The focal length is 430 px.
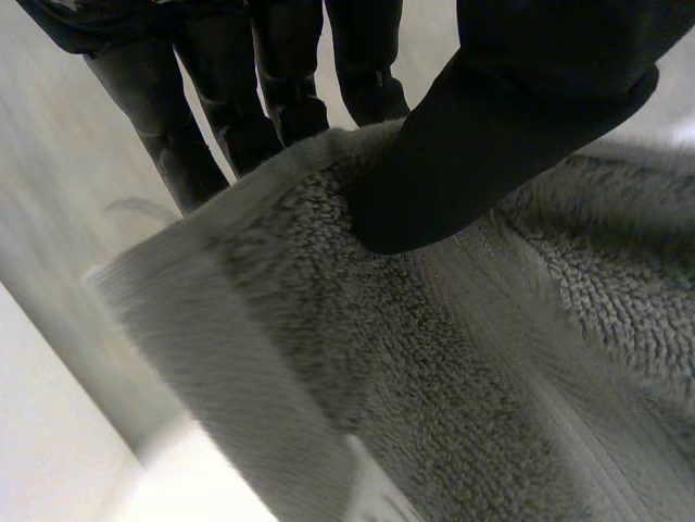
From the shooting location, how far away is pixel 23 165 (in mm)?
521

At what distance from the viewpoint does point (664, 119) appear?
2.241ft

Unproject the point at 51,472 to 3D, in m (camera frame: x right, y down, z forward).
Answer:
(-0.322, 0.226, 0.459)

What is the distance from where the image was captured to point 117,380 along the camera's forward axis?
58.2cm

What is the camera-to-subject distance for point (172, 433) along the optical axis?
579 mm

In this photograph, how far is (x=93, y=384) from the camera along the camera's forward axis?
575mm

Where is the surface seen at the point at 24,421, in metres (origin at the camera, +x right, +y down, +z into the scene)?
(-0.364, 0.176, 0.475)

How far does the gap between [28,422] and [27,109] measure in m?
0.37

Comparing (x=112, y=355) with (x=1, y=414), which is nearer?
(x=1, y=414)

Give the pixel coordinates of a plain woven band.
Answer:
(510,326)

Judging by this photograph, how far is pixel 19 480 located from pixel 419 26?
717 mm

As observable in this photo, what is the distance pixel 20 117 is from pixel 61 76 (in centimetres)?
7.1

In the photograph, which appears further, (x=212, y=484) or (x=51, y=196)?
(x=51, y=196)

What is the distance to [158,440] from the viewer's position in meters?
0.58

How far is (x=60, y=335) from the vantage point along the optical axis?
1.832 ft

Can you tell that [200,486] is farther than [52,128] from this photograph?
No

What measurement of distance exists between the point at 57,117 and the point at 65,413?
0.36 meters

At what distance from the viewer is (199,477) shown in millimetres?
440
